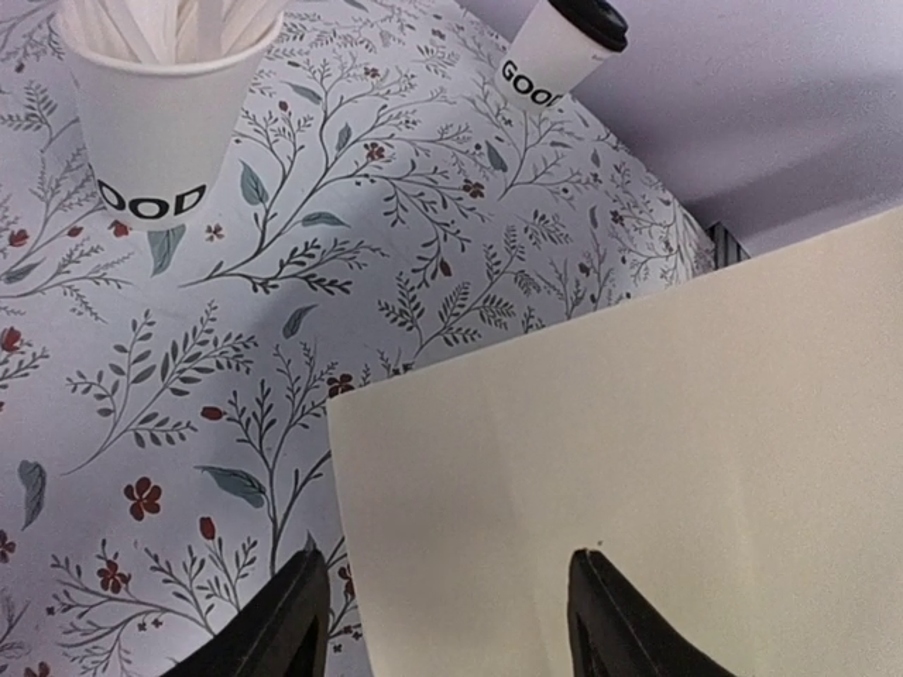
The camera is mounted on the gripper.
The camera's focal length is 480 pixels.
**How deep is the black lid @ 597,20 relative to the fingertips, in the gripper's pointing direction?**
The black lid @ 597,20 is 33.7cm ahead.

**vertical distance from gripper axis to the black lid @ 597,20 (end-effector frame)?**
It's 17.7cm up.

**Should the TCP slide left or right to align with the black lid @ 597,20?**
Pretty sure it's right.

